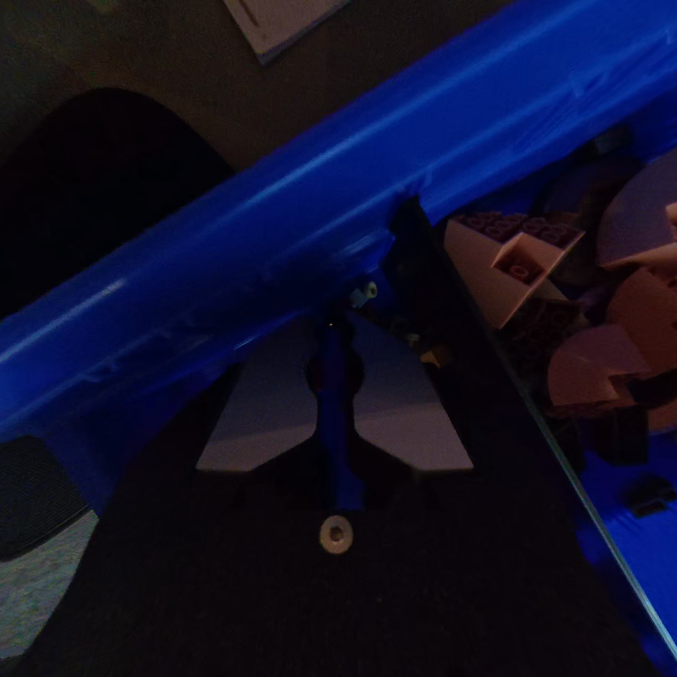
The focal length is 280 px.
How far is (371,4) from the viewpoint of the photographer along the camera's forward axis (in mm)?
146

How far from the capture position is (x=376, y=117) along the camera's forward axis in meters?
0.043

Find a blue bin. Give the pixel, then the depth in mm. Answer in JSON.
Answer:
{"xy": [329, 205], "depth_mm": 59}

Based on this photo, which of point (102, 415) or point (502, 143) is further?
point (102, 415)

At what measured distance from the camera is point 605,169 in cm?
12.7

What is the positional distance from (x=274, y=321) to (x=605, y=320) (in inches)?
6.09

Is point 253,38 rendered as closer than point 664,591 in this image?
No

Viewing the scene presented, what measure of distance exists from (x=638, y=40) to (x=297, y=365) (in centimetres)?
11.3

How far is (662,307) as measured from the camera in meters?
0.118

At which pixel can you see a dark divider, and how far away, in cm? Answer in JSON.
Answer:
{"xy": [458, 293], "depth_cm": 7.3}

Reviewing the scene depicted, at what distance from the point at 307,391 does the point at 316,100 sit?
0.515 ft

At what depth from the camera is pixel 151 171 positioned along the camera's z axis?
0.143 m

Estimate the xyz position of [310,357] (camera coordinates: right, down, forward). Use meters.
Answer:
(-0.010, 0.006, 0.097)

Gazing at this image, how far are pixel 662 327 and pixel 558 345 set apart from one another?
3.9 cm

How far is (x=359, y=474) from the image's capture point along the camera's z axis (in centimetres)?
7.4

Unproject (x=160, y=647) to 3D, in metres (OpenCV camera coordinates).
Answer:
(-0.024, 0.041, 0.038)

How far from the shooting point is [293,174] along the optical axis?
0.045m

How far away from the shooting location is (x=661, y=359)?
12.1cm
